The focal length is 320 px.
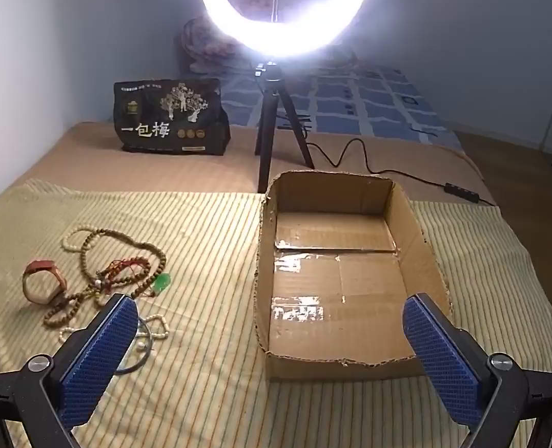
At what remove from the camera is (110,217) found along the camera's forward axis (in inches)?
17.07

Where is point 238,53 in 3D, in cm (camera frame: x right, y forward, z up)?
(-14.9, 111.1, 67.2)

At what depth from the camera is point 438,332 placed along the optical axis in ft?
0.267

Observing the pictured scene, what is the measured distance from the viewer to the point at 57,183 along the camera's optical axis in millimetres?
502

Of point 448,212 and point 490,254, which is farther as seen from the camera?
point 448,212

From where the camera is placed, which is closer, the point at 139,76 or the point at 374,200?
the point at 374,200

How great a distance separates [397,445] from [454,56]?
183.3cm

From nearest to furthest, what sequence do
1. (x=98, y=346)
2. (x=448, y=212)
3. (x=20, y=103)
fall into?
(x=98, y=346) < (x=448, y=212) < (x=20, y=103)

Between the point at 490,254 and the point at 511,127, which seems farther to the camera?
the point at 511,127

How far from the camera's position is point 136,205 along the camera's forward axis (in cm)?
45.8

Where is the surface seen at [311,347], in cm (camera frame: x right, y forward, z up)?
(3.4, 28.2, -11.7)

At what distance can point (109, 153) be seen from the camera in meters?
0.593

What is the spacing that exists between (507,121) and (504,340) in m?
1.860

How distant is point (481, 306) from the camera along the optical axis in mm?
312

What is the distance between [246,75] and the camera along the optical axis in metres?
1.126

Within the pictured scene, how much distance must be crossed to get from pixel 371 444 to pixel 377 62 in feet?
5.653

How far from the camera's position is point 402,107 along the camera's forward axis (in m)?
0.912

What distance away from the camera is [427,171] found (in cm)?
56.3

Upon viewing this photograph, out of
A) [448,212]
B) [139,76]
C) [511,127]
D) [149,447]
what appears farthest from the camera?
[511,127]

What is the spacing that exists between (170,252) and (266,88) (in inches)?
11.11

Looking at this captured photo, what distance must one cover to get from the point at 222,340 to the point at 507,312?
1.104 feet

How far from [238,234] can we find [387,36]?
5.047 ft

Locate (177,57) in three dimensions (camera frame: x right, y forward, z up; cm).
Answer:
(-41.4, 114.9, 69.6)
